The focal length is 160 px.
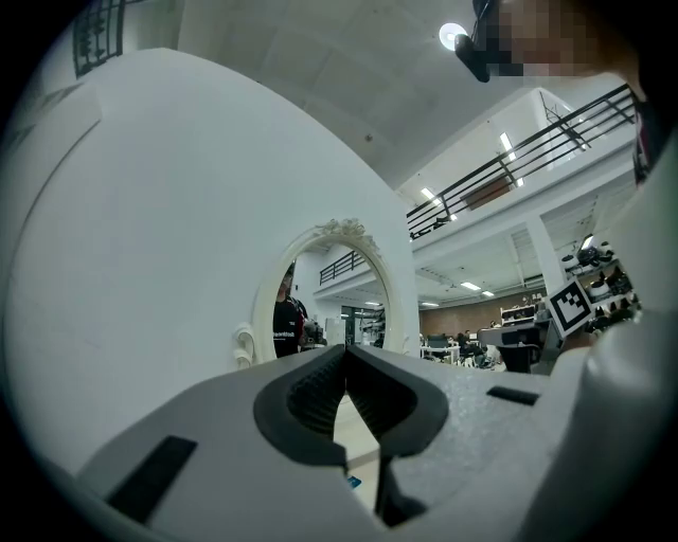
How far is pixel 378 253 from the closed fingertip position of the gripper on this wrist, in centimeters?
56.5

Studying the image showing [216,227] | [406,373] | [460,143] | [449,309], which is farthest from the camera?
[449,309]

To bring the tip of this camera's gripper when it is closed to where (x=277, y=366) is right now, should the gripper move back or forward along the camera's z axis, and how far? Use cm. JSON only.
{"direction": "back", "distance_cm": 3.5}

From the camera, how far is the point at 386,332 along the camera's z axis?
0.62 m

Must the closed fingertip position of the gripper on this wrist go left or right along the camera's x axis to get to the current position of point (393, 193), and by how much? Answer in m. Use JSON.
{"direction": "right", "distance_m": 0.364}

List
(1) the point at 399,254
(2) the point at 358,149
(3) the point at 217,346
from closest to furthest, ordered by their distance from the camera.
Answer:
(3) the point at 217,346, (1) the point at 399,254, (2) the point at 358,149

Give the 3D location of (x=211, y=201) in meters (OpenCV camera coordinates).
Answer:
(-0.382, -0.198, 0.376)

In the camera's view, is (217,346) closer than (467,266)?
Yes

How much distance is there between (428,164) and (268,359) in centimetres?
474.3

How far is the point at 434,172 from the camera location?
11.844 ft

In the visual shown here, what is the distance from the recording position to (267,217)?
1.510 feet

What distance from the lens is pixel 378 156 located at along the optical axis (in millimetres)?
3862

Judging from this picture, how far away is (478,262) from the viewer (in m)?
2.85

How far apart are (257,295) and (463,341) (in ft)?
24.39

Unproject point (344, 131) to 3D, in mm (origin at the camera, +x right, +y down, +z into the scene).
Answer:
(103, -3471, 3317)

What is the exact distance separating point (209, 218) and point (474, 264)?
4272mm

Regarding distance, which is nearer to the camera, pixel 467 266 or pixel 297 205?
pixel 297 205

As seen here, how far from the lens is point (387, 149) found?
3.64 metres

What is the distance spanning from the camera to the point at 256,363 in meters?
0.33

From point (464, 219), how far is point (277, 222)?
110.87 inches

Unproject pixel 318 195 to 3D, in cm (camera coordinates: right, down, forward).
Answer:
(-9.0, -29.4, 60.3)

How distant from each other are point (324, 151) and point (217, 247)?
719mm

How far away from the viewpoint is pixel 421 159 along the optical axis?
126.81 inches

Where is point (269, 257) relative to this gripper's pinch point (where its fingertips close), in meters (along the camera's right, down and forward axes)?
(-0.212, -0.084, 0.326)

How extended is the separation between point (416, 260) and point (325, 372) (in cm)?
324.1

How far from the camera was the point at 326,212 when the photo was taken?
0.60m
